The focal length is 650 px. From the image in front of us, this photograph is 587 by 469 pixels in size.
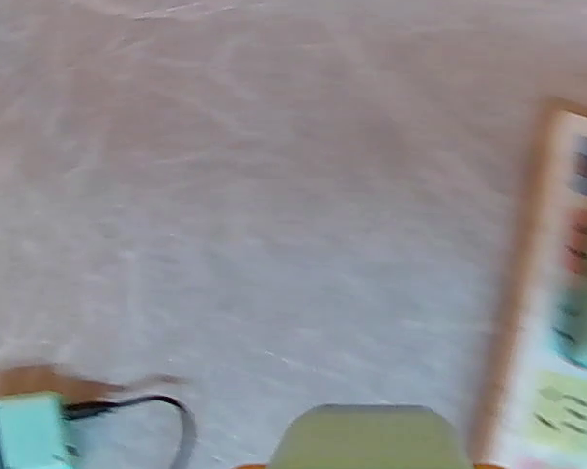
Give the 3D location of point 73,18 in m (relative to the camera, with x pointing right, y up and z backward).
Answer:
(-0.141, 0.132, -0.376)

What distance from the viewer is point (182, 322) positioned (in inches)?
12.46

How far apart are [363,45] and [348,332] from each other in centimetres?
16.6

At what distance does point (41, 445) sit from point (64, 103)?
19.3 cm

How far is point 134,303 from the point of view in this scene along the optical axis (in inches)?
12.60

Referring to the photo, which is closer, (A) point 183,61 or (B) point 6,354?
(B) point 6,354

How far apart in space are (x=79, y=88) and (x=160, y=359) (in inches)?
6.49

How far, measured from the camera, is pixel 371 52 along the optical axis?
364 millimetres

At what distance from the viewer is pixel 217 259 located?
0.327m

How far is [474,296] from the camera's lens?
1.044 feet

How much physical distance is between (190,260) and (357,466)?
0.874 feet

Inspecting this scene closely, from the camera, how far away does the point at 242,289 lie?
1.055 ft

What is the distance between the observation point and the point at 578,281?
285 mm

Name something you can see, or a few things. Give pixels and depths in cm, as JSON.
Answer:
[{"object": "smooth green cube plug", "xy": [363, 467], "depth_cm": 6.7}]

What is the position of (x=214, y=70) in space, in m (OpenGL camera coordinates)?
(-0.046, 0.092, -0.361)

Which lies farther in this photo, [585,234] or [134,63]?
[134,63]

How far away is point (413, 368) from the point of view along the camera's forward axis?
30.7cm
